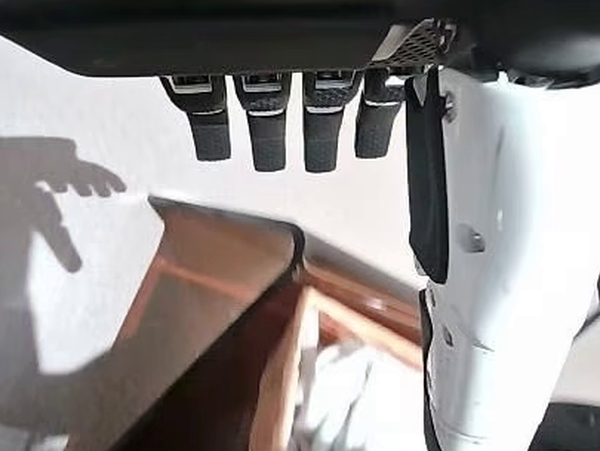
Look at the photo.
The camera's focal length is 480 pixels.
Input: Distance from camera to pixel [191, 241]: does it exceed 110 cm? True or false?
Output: false
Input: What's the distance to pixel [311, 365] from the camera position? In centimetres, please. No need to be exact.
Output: 32 cm
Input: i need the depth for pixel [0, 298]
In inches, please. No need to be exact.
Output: 21 in
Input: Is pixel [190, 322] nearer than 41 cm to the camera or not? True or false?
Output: false
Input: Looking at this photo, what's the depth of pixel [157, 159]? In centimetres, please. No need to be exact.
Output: 64 cm
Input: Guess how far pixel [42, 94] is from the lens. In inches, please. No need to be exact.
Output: 22 in
